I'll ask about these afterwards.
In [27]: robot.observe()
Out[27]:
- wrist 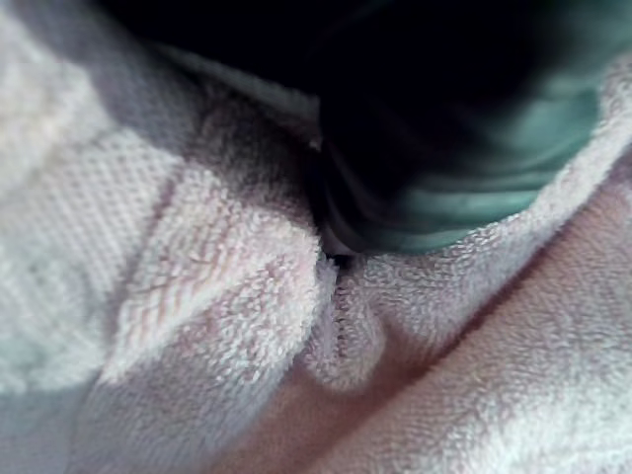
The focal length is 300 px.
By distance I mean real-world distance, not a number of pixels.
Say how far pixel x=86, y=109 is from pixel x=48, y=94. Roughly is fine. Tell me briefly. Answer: I get 1 cm.
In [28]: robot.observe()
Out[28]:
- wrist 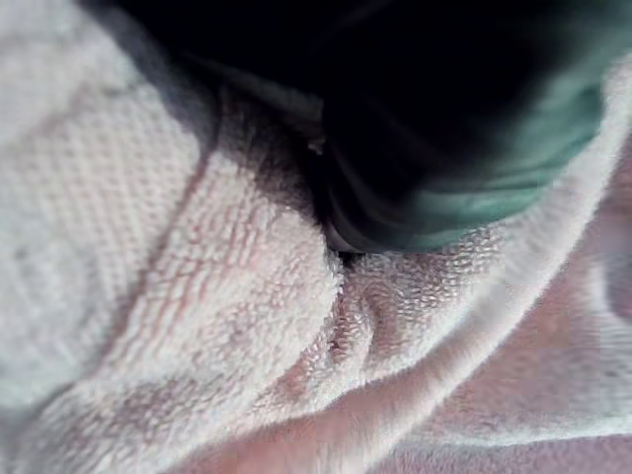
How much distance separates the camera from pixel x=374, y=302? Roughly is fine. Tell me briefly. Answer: Pixel x=374, y=302 sits about 8 cm away.
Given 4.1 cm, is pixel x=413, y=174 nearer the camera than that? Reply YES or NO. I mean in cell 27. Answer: NO
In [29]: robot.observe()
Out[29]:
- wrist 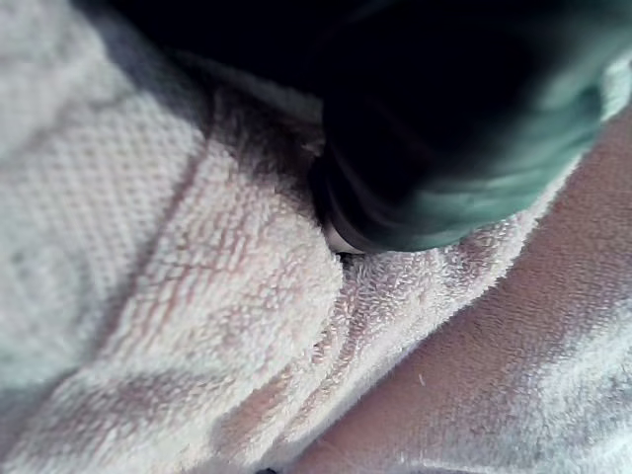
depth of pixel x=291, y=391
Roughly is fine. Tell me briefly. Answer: 9 cm, roughly.
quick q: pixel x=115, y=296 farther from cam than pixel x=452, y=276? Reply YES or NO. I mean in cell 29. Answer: NO
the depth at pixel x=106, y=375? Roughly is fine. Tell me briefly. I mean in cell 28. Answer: The depth is 7 cm.
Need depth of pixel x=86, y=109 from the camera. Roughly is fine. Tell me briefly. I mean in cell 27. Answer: 8 cm from the camera.
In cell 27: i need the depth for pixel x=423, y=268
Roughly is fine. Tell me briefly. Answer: It's about 8 cm away.
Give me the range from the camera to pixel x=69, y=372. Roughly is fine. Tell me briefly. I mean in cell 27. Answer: Depth: 9 cm.
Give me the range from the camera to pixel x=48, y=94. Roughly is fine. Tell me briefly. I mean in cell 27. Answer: Its depth is about 8 cm.
